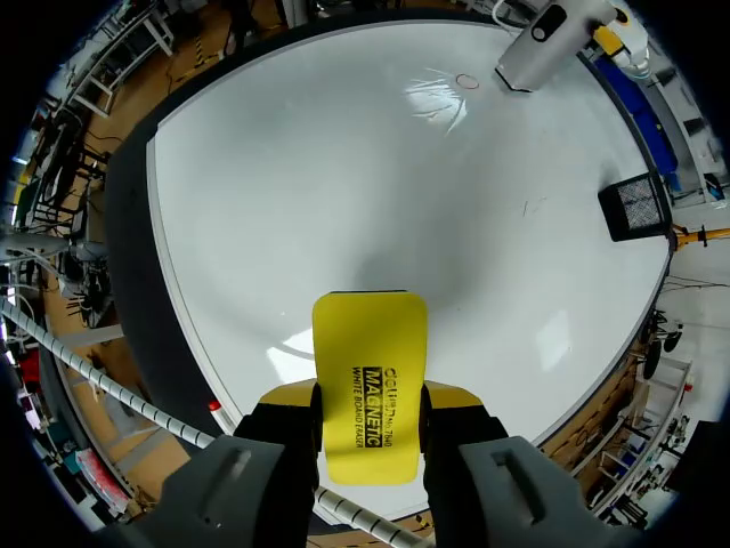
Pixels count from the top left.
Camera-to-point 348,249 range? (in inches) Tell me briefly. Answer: The z-distance from the camera to point 348,249 is 7.2 in.
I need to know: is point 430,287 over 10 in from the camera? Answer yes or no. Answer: no
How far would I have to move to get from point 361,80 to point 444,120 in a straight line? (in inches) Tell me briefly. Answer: Going straight from point 361,80 to point 444,120 covers 3.8 in.
